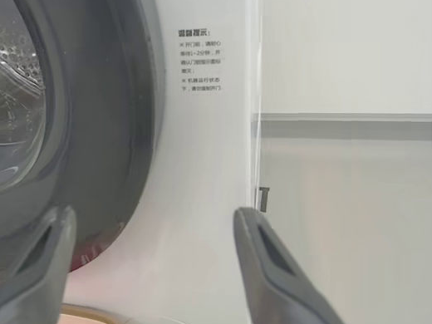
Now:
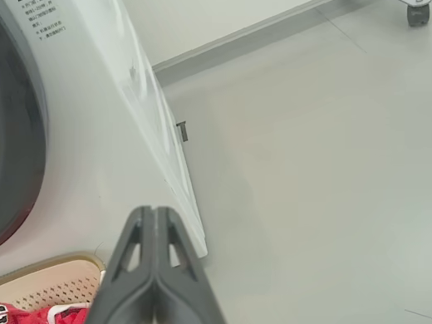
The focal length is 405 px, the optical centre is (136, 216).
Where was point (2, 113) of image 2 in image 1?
[100, 156]
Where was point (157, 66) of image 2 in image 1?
[263, 115]
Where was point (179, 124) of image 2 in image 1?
[262, 188]
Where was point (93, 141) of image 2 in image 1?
[186, 216]
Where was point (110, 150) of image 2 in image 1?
[201, 233]
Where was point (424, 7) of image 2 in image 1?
out of view
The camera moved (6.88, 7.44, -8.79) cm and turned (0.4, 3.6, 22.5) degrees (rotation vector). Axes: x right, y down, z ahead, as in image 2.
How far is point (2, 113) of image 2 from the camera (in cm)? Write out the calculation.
Match in image 1: (100, 156)
Lens distortion: small
With the camera's turn undone = (100, 156) rotated by (-0.4, -3.6, -22.5) degrees = (55, 182)
Disparity in y = 182 − 113 = 69 px
Pixels from centre = 182 − 216 = -34 px
Depth = (focal length × move down − pixels from centre × move ahead) ÷ disparity = (405 × 7.44 − (-34) × (-8.79)) ÷ 69 = (3013.2 − 298.86) ÷ 69 = 2714.34 ÷ 69 = 39.3 cm
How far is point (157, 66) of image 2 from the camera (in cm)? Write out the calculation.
Match in image 1: (263, 115)
Lens distortion: small
With the camera's turn undone = (263, 115) rotated by (-0.4, -3.6, -22.5) degrees = (189, 84)
Disparity in x = 189 − 157 = 32 px
Pixels from centre = 189 − 136 = 53 px
Depth = (focal length × move right − pixels from centre × move ahead) ÷ disparity = (405 × 6.88 − 53 × (-8.79)) ÷ 32 = (2786.4 − (-465.87)) ÷ 32 = 3252.27 ÷ 32 = 101.6 cm
